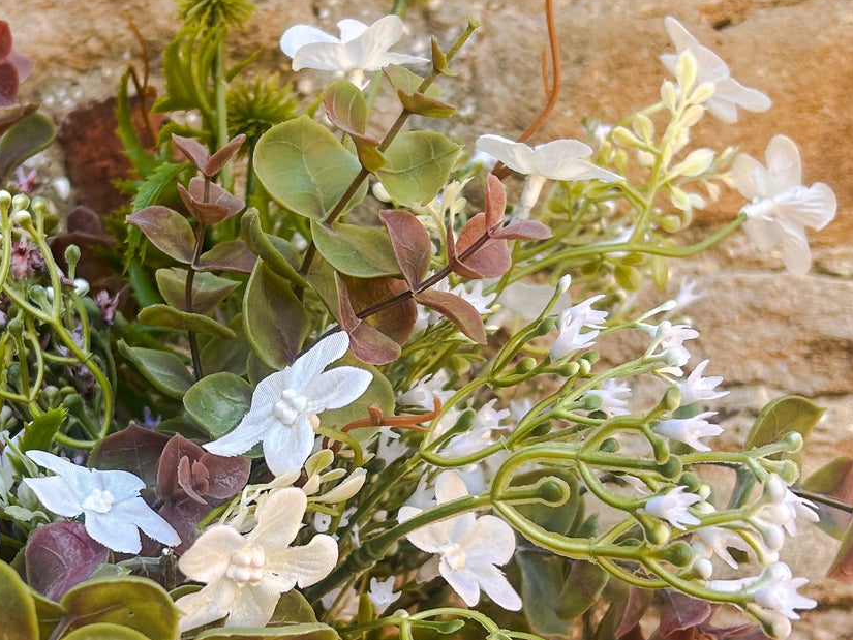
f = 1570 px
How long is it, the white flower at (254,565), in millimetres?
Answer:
It's about 31 mm long.
